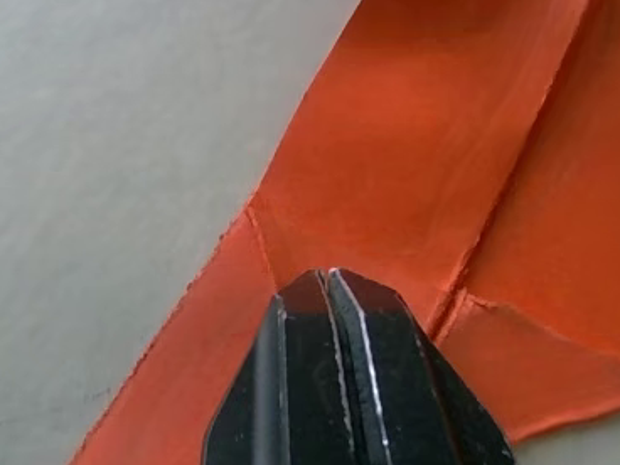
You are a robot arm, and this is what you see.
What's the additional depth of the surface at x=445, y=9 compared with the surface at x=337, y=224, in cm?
It's 2.1 cm deeper.
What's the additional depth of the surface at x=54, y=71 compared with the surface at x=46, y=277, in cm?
It's 2.3 cm deeper.
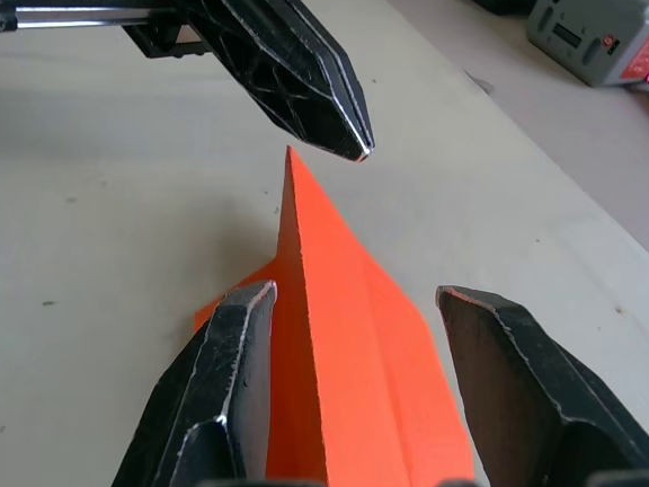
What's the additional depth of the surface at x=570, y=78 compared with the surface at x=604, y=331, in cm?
It's 18.9 cm deeper.
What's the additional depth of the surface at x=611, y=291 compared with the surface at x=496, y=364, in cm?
It's 16.3 cm deeper.
